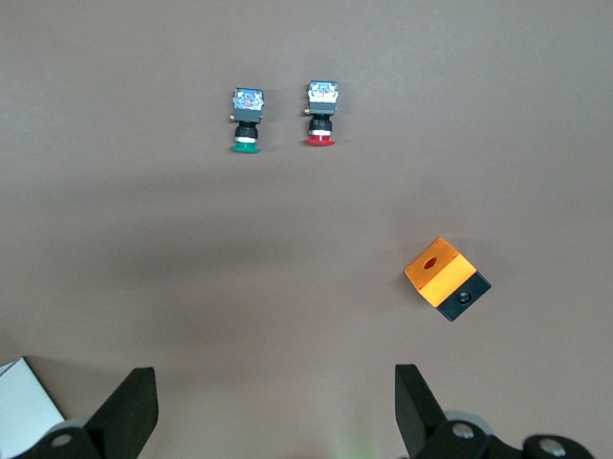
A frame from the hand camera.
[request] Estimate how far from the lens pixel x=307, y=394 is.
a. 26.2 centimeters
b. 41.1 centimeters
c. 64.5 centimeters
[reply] c
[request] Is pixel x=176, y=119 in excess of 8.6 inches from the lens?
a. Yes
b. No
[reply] a
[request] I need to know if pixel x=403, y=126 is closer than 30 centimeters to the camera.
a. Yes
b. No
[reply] b
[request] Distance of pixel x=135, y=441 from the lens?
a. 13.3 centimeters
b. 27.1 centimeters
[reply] a
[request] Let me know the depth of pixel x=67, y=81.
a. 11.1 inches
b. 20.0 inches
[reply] b
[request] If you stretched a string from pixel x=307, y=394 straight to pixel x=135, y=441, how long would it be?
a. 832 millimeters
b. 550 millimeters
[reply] b
